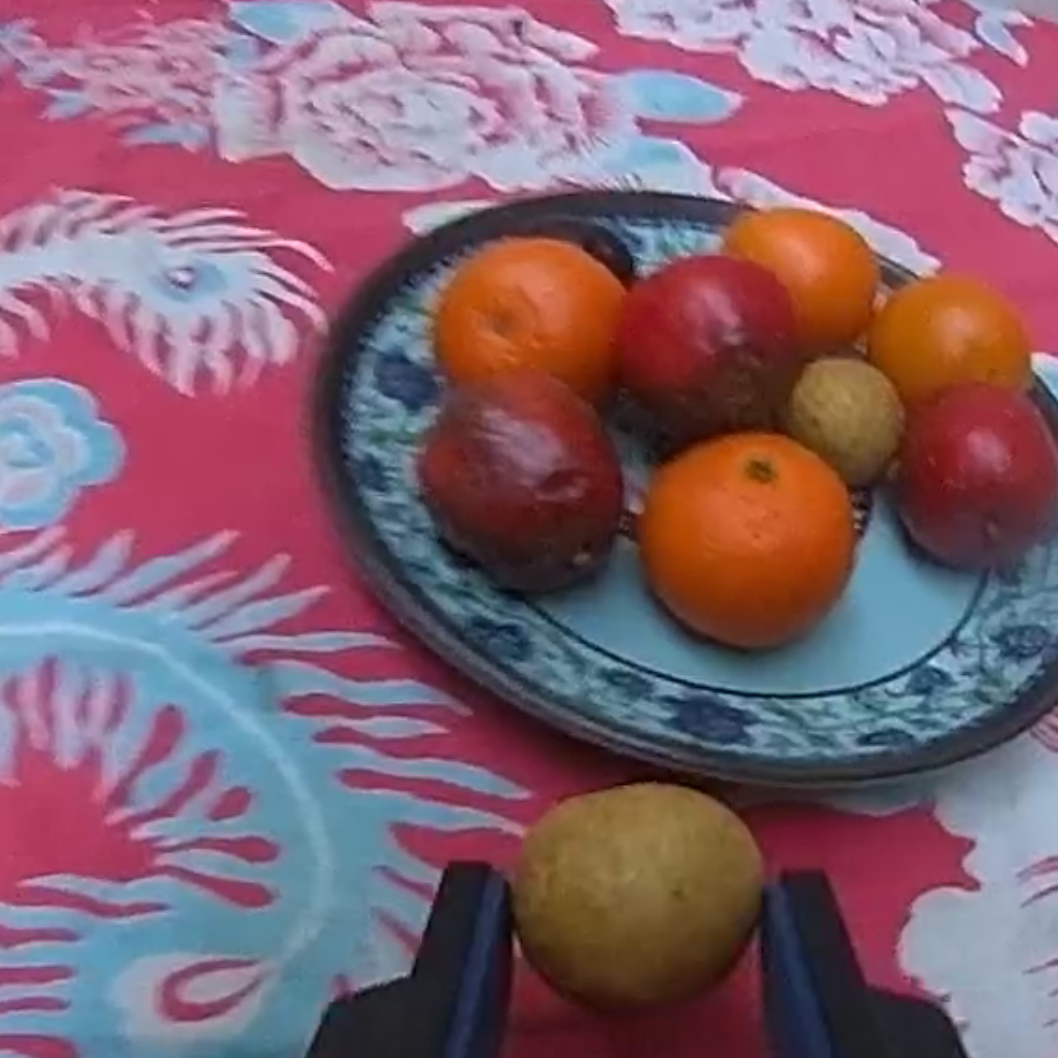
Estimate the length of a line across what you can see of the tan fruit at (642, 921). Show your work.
Real size: about 2.3 cm
Endpoints: (622, 788), (656, 1006)
Apparent size = sqrt((656 - 622)^2 + (1006 - 788)^2) = 221 px
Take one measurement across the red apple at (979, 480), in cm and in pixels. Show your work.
Real size: about 3.2 cm
Endpoints: (967, 567), (993, 386)
Apparent size = sqrt((993 - 967)^2 + (567 - 386)^2) = 183 px
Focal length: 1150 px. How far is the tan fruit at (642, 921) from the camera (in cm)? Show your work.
Distance from the camera = focal length * real size / apparent size = 1150 * 2.3 / 221 = 12.0 cm
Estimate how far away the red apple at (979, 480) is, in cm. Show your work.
Distance from the camera = focal length * real size / apparent size = 1150 * 3.2 / 183 = 20.1 cm
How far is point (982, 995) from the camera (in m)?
0.155
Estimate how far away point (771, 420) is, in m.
0.180
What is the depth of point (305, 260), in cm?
22.8
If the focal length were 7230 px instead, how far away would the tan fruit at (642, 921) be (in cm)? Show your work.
Distance from the camera = focal length * real size / apparent size = 7230 * 2.3 / 221 = 75.2 cm
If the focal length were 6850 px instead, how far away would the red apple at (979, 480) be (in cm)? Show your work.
Distance from the camera = focal length * real size / apparent size = 6850 * 3.2 / 183 = 119.8 cm
